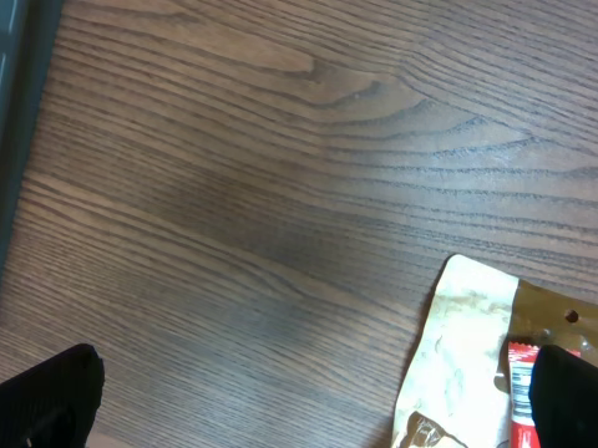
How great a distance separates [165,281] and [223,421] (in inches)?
4.03

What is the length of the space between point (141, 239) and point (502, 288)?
225 mm

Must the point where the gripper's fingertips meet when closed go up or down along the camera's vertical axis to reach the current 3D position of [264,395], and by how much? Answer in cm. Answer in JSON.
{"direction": "down", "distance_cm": 7.9}

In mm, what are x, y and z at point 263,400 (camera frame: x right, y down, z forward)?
(-23, 116, 267)

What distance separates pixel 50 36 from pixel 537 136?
0.295 m

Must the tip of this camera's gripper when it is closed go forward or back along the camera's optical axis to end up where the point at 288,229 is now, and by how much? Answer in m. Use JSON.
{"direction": "forward", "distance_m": 0.154}

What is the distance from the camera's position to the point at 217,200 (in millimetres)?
252

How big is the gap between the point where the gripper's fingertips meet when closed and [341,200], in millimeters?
157

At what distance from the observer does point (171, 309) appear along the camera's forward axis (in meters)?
0.266

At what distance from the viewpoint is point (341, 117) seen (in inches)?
9.31

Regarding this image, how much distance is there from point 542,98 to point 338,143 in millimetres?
117

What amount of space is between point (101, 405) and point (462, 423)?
24.1cm

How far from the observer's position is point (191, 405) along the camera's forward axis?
0.898 feet

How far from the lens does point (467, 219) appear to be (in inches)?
9.28

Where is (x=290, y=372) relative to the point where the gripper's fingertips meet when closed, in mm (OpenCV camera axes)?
(-7, 63, 167)

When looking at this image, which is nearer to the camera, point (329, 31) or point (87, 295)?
point (329, 31)

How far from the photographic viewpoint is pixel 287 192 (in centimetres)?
24.6

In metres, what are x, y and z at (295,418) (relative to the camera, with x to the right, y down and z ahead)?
(-0.002, 0.129, 0.266)

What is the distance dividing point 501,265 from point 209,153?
0.617 feet

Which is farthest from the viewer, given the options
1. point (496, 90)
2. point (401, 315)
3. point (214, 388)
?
point (214, 388)

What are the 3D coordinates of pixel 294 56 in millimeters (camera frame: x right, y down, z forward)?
(-2, -97, 235)

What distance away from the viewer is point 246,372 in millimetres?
265

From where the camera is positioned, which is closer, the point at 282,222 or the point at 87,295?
the point at 282,222

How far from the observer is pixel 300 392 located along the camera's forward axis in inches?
10.35

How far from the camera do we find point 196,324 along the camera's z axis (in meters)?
0.265

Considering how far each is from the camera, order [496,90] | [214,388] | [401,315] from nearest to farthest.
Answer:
[496,90] < [401,315] < [214,388]
